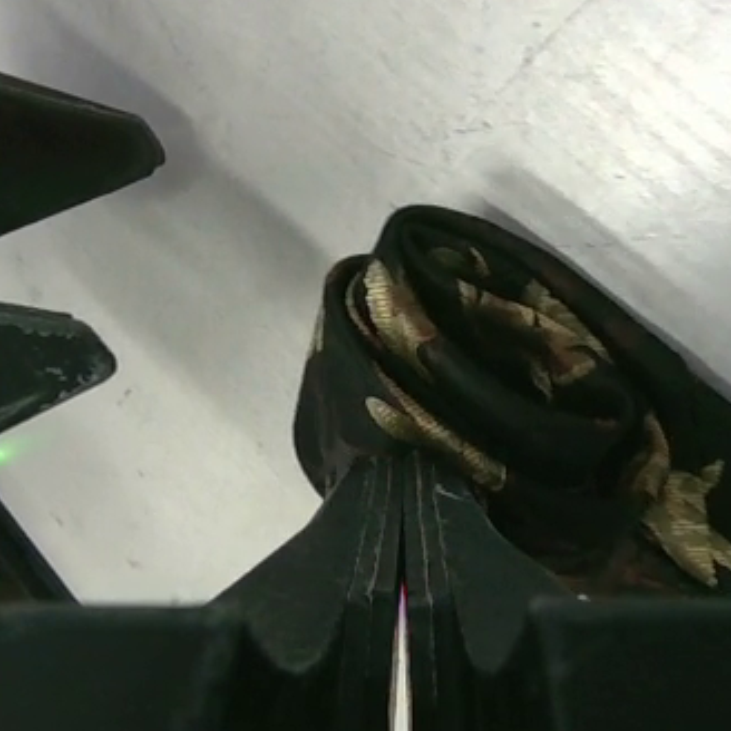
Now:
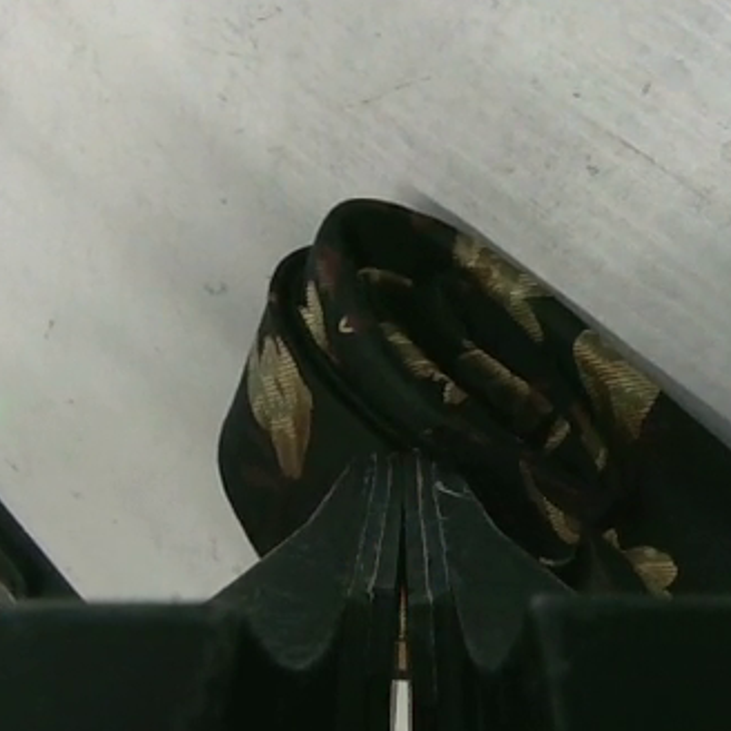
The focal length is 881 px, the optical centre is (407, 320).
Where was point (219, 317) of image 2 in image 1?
hidden
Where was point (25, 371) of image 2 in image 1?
[89, 432]
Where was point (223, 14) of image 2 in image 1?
[410, 117]
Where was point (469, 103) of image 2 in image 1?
out of view
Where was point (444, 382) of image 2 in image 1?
moved
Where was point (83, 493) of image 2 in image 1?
[144, 564]
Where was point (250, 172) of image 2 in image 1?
hidden
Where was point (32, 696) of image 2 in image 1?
on the gripper
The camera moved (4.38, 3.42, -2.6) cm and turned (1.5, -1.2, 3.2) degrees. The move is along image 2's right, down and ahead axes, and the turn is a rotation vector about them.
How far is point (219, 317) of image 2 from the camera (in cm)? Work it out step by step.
Match in image 1: hidden, so can't triangulate
Estimated depth ≈ 24.2 cm
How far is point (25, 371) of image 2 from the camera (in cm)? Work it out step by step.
Match in image 1: (89, 432)
Lens distortion: small
With the camera's turn undone = (89, 432) rotated by (-1.5, 1.2, -3.2) degrees = (116, 472)
Disparity in y = 472 - 371 = 101 px
Pixels from centre = 472 - 320 = 152 px
Depth = (focal length × move down - pixels from centre × move ahead) / disparity = (881 × 3.42 - 152 × (-2.6)) / 101 = (3013.02 - (-395.2)) / 101 = 3408.22 / 101 = 33.7 cm
